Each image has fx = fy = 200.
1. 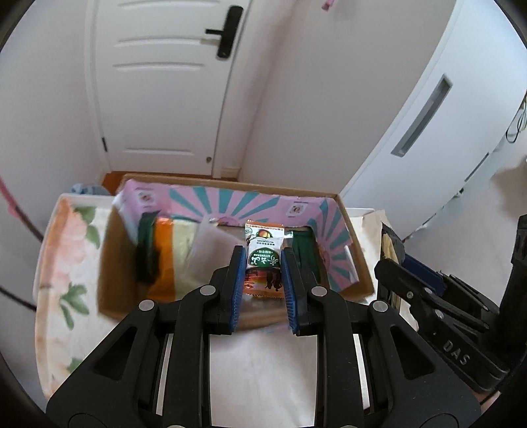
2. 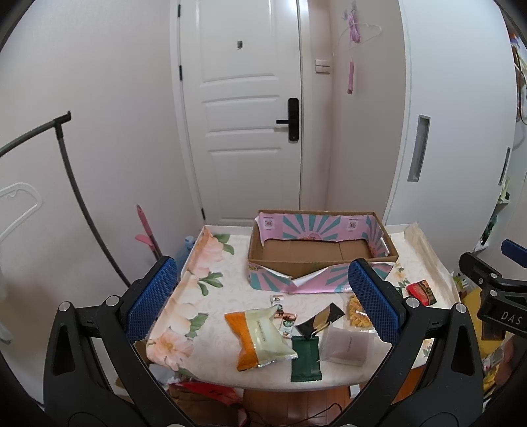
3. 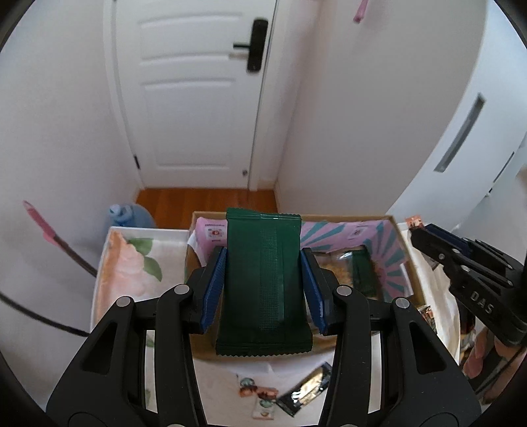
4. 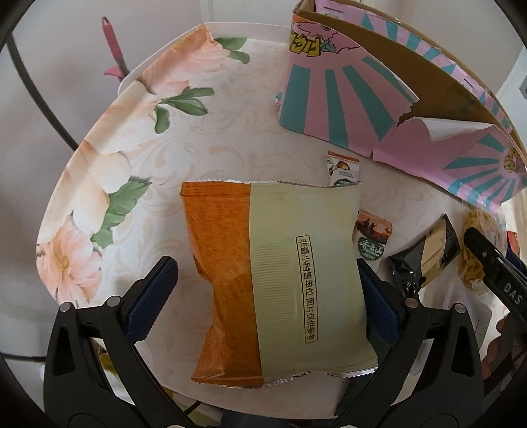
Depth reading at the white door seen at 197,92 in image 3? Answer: 0.857 m
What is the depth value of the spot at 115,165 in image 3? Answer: 0.916 m
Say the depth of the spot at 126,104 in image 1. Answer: 0.815 m
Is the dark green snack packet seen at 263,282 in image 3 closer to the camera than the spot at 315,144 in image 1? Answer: yes
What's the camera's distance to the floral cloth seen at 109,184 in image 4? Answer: 0.138 m
